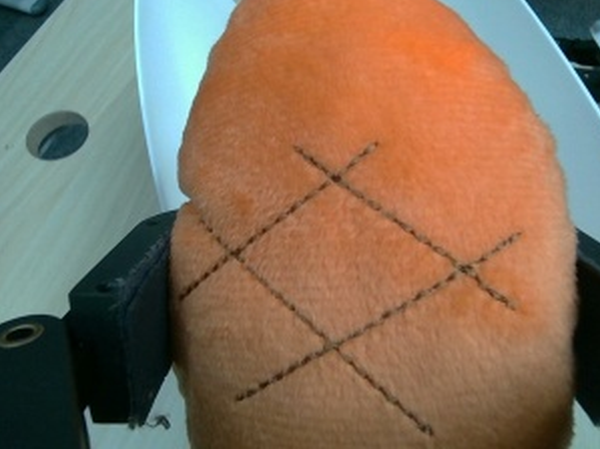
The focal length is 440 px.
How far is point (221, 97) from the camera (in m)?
0.07
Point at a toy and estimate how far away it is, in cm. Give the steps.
Location: (366, 217)
Opposite edges: (181, 208), (566, 208)
Size in pixels = 566 - 181 = 385 px
Actual size: about 6.2 cm
Depth = focal length * actual size / size in pixels = 440 * 6.2 / 385 = 7.1 cm
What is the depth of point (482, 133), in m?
0.07
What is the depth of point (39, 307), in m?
0.29
